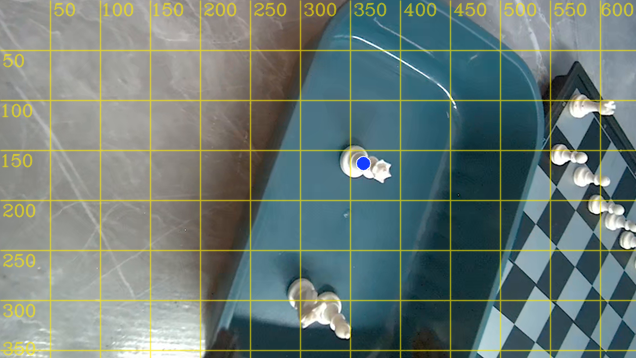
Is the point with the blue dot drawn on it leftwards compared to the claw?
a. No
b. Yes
a
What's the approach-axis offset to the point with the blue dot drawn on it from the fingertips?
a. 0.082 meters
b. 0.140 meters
b
